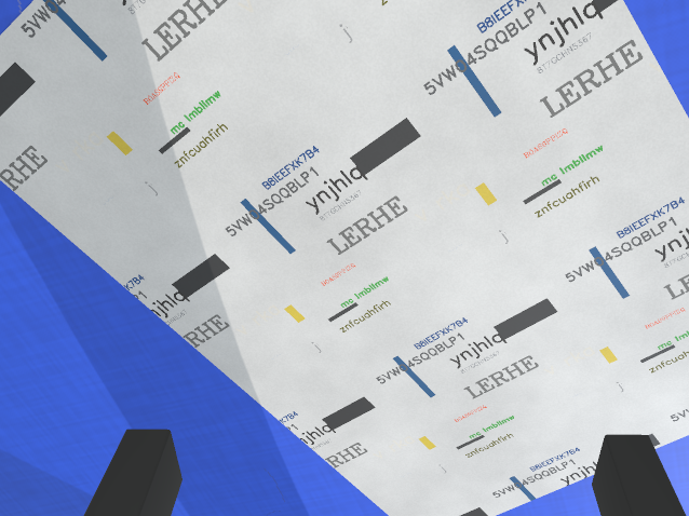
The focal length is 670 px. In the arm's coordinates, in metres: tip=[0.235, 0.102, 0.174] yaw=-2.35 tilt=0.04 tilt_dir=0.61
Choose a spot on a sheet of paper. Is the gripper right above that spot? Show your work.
Sheet of paper: at (401, 223)
Spot straight below the gripper: (403, 186)
Error right in the picture ≈ 0.000 m
Error up in the picture ≈ -0.016 m
Picture right, in the arm's axes = (cos(yaw), sin(yaw)) = (cos(-2.35), sin(-2.35)) = (-0.703, -0.711)
Picture up, in the arm's axes = (-sin(yaw), cos(yaw)) = (0.711, -0.703)
Move = error right * picture right + error up * picture up = 0.000 * (-0.703, -0.711) + (-0.016) * (0.711, -0.703) = (-0.011, 0.011) m
Target = tip + move = (0.235, 0.102) + (-0.011, 0.011) = (0.224, 0.113) m
Length of the move = sqrt((-0.011)^2 + 0.011^2) = 0.016 m
Lined up (within 0.02 m)? 0.016 < 0.02, so yes
